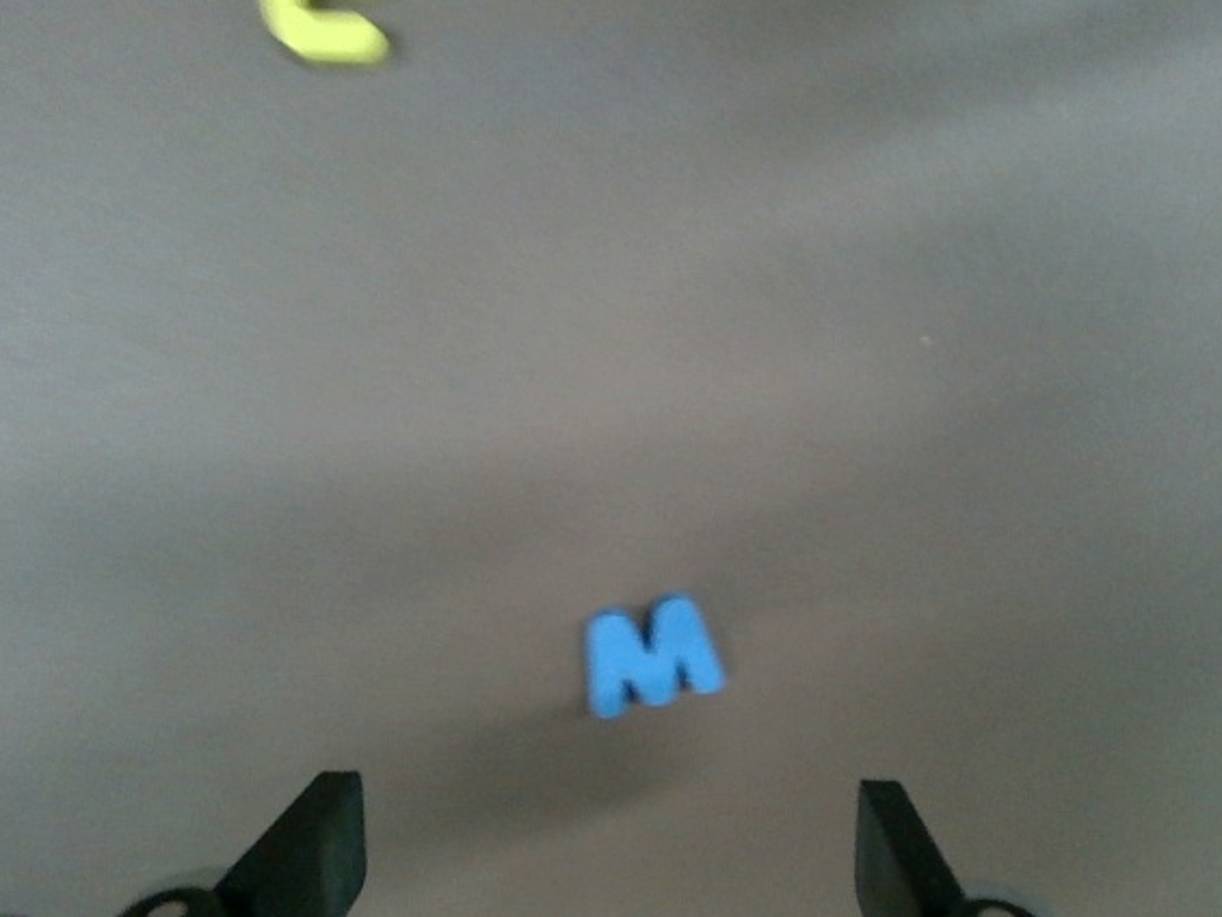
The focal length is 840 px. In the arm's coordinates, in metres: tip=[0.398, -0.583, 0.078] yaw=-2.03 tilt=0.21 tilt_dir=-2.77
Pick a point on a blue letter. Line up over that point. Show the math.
Blue letter: at (630, 667)
Spot straight below the gripper: (587, 668)
Gap right in the image: about 0.012 m
Gap up in the image: about -0.001 m
Image right, in the arm's axes = (cos(yaw), sin(yaw)) = (cos(-2.03), sin(-2.03)) = (-0.443, -0.896)
Image up, in the arm's axes = (-sin(yaw), cos(yaw)) = (0.896, -0.443)
Move = gap right * image right + gap up * image up = 0.012 * (-0.443, -0.896) + (-0.001) * (0.896, -0.443) = (-0.006, -0.010) m
Goal = tip + move = (0.398, -0.583) + (-0.006, -0.010) = (0.392, -0.593) m
Length of the move = sqrt((-0.006)^2 + (-0.010)^2) = 0.012 m
Lined up already (within 0.02 m)? 0.012 < 0.02, so yes
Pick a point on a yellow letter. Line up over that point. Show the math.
Yellow letter: at (323, 37)
Spot straight below the gripper: (587, 668)
Gap right in the image: about -0.054 m
Gap up in the image: about 0.157 m
Image right, in the arm's axes = (cos(yaw), sin(yaw)) = (cos(-2.03), sin(-2.03)) = (-0.443, -0.896)
Image up, in the arm's axes = (-sin(yaw), cos(yaw)) = (0.896, -0.443)
Move = gap right * image right + gap up * image up = -0.054 * (-0.443, -0.896) + 0.157 * (0.896, -0.443) = (0.165, -0.021) m
Goal = tip + move = (0.398, -0.583) + (0.165, -0.021) = (0.563, -0.604) m
Length of the move = sqrt(0.165^2 + (-0.021)^2) = 0.166 m
Lined up already (within 0.02 m)? 0.166 >= 0.02, so no
